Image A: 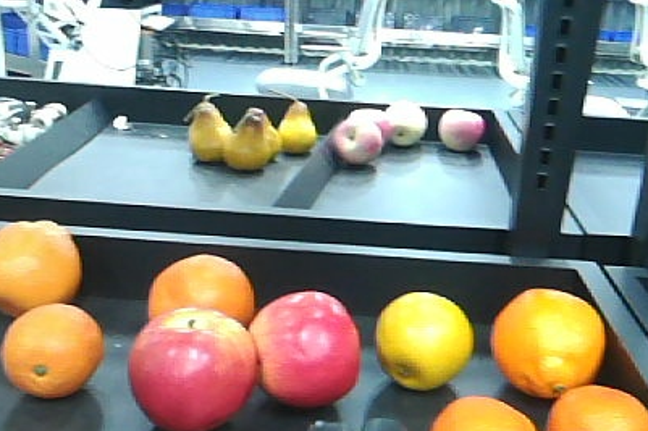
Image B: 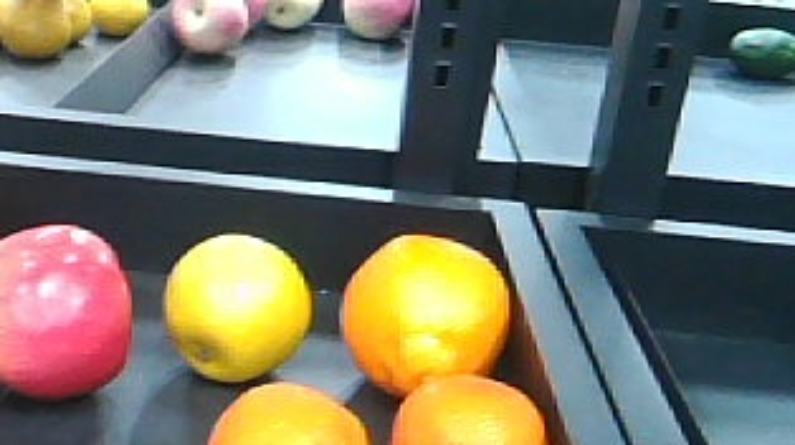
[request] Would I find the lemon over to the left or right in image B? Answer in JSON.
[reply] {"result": "left"}
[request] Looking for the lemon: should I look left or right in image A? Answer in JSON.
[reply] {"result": "right"}
